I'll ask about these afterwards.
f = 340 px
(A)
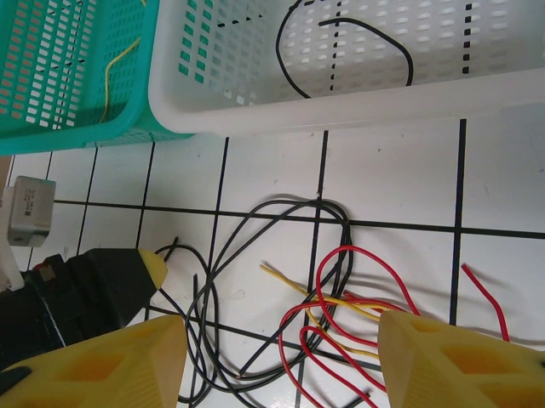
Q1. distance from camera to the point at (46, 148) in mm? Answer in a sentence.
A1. That's 281 mm.

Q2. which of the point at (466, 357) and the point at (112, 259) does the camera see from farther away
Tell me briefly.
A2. the point at (112, 259)

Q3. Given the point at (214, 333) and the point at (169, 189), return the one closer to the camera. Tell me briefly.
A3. Looks like the point at (214, 333).

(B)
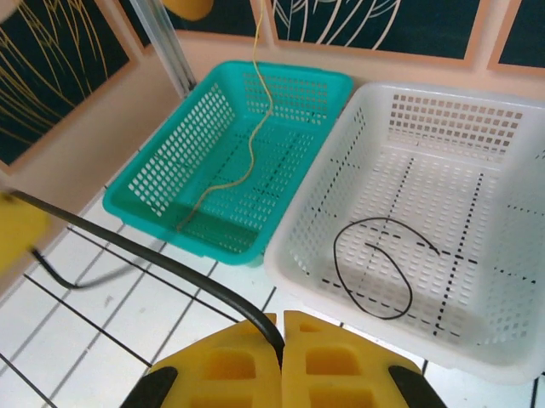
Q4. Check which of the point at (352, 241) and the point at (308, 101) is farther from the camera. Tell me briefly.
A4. The point at (308, 101).

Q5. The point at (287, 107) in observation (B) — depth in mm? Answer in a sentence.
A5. The point at (287, 107) in observation (B) sits about 613 mm away.

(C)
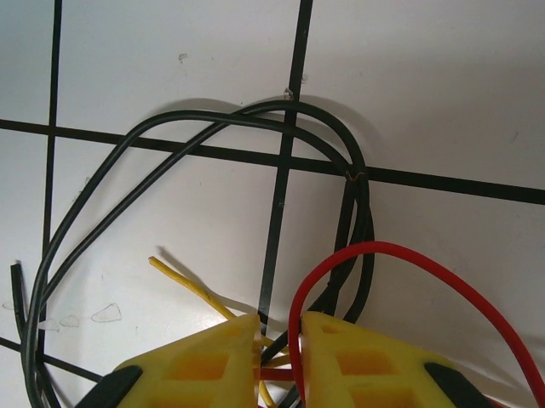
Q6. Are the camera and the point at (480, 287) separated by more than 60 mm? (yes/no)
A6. Yes.

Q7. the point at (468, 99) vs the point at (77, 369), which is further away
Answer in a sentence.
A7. My answer is the point at (77, 369).

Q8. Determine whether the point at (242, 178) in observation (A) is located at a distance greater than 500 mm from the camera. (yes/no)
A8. No.

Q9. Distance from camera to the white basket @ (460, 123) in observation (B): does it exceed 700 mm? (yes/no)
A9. No.

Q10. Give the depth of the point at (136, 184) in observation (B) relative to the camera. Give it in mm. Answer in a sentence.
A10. The camera is 511 mm from the point at (136, 184) in observation (B).

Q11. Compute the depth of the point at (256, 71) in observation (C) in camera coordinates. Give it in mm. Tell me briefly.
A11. About 108 mm.

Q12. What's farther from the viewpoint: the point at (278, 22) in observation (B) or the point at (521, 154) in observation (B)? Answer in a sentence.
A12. It's the point at (278, 22) in observation (B).

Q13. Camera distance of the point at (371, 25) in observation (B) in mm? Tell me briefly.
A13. About 502 mm from the camera.

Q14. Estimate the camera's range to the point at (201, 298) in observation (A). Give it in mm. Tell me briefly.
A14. Approximately 309 mm.

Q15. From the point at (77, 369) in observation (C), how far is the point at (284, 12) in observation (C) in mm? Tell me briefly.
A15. Approximately 162 mm.

